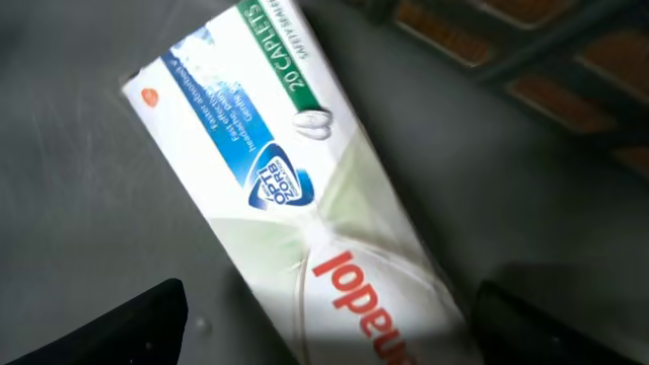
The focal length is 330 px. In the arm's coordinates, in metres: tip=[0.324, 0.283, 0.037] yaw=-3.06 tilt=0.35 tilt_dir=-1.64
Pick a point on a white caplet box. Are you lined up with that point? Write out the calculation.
White caplet box: at (304, 193)
Where the gripper would land: (323, 299)
Gap right in the image ≈ -0.005 m
Gap up in the image ≈ 0.033 m
Image right, in the arm's axes = (cos(yaw), sin(yaw)) = (cos(-3.06), sin(-3.06)) = (-0.997, -0.082)
Image up, in the arm's axes = (-sin(yaw), cos(yaw)) = (0.082, -0.997)
Move = gap right × image right + gap up × image up = -0.005 × (-0.997, -0.082) + 0.033 × (0.082, -0.997) = (0.008, -0.032) m
Target = tip + move = (0.324, 0.283) + (0.008, -0.032) = (0.332, 0.251) m
Length of the move = √(0.008² + (-0.032)²) = 0.033 m
Lined up (within 0.02 m)? 0.033 ≥ 0.02, so no
